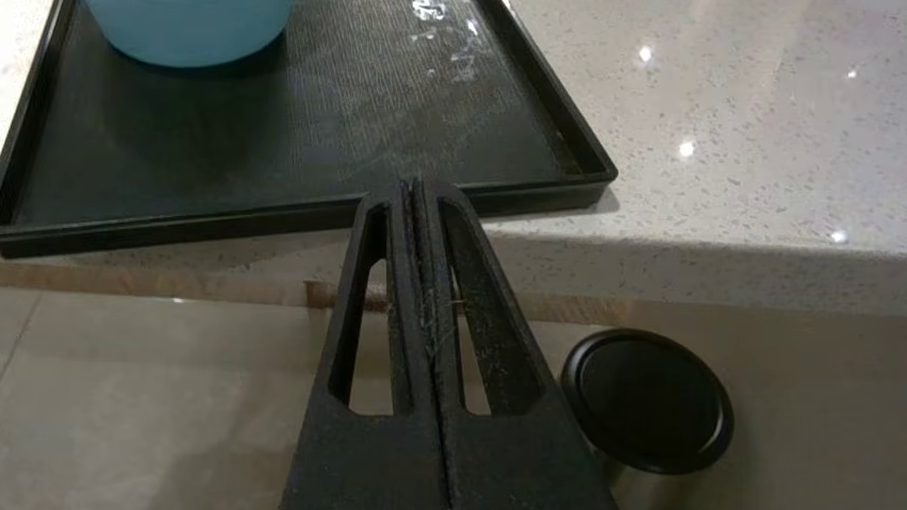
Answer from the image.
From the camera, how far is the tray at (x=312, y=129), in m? 0.309 metres
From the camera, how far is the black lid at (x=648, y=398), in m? 0.837 metres
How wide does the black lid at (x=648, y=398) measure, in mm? 210 millimetres
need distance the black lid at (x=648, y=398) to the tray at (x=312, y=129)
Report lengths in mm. 701 millimetres
